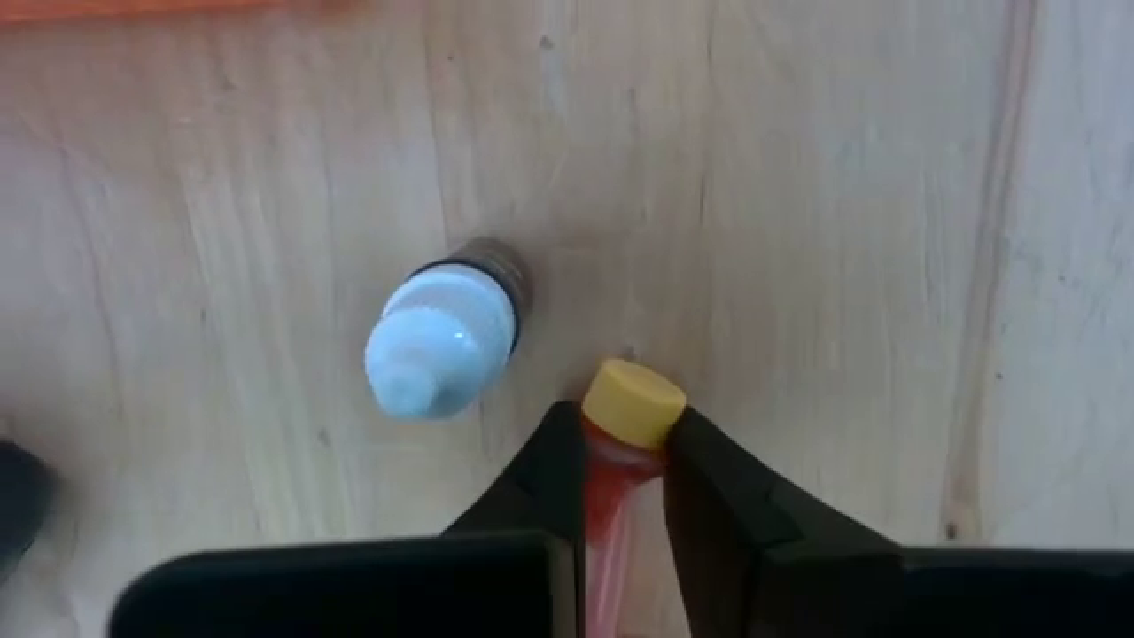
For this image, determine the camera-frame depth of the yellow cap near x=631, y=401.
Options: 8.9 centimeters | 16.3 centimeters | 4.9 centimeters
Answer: 8.9 centimeters
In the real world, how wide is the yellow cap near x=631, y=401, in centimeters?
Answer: 1.4 centimeters.
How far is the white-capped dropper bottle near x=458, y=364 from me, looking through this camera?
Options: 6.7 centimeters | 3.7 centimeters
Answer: 6.7 centimeters
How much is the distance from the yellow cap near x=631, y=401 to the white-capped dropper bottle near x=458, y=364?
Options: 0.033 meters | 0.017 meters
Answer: 0.033 meters
